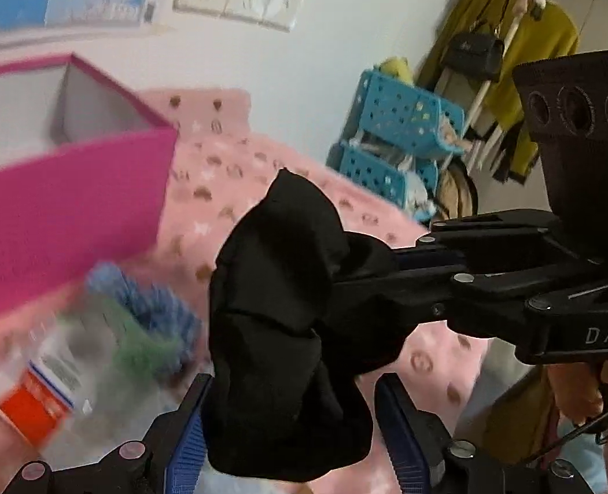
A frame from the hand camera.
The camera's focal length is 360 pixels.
1. Compute the depth of point <527, 260> in camera coordinates. Roughly is fine.
Roughly 14 centimeters from the viewpoint.
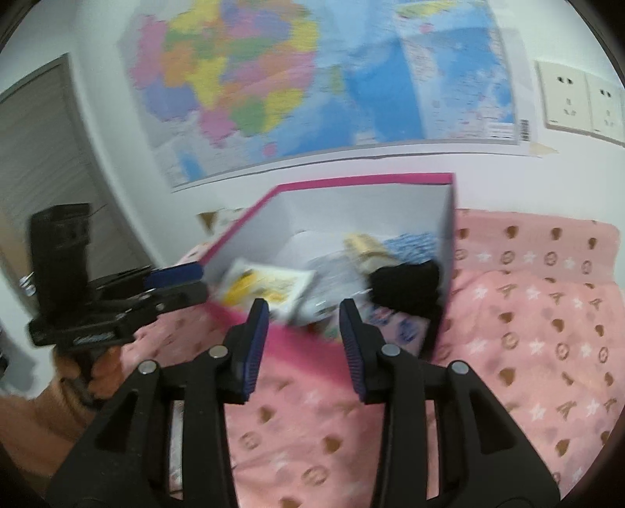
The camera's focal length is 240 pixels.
2. Compute the depth of point <372, 298> in camera coordinates. Roughly is fine.
Roughly 21 centimeters from the viewpoint.
